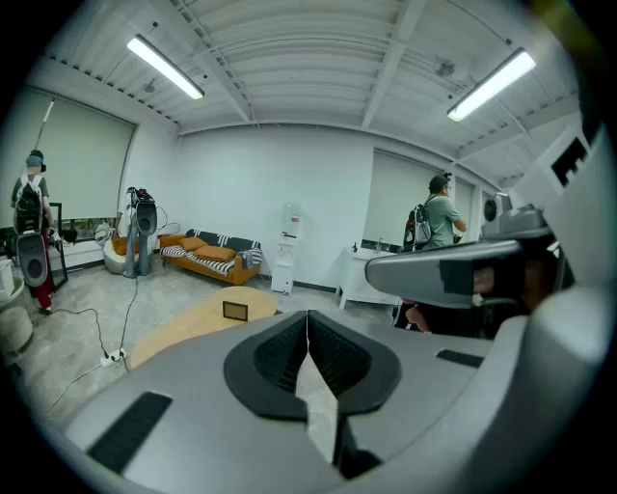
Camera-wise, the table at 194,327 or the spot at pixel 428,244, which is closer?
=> The table at 194,327.
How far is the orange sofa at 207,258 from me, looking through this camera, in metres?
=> 1.697 metres.
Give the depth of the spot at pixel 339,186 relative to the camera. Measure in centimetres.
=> 208.7 centimetres.
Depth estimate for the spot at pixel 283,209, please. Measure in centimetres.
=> 193.0 centimetres.
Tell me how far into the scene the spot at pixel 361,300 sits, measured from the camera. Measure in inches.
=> 70.6 inches.
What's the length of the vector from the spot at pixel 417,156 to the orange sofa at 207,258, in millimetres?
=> 3722 millimetres.
